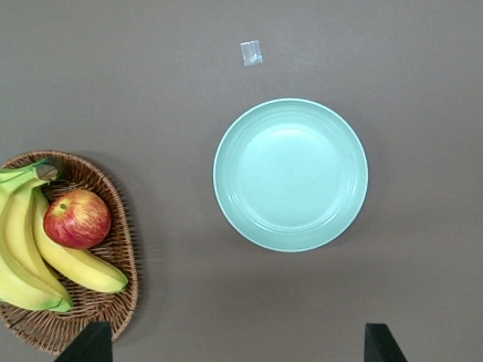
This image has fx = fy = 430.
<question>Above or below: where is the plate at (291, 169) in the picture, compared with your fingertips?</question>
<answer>Above</answer>
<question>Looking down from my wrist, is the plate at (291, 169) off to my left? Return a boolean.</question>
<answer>False</answer>
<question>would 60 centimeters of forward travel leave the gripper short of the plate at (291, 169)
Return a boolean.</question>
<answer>False</answer>
